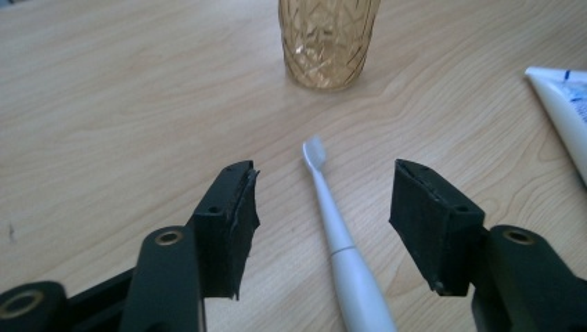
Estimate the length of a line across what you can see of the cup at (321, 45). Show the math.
Real size: about 6.7 cm
Edges: (283, 45), (368, 45)
Apparent size = 368 - 283 = 85 px
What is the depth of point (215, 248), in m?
0.070
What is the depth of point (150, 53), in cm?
29.4
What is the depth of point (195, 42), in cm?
30.0
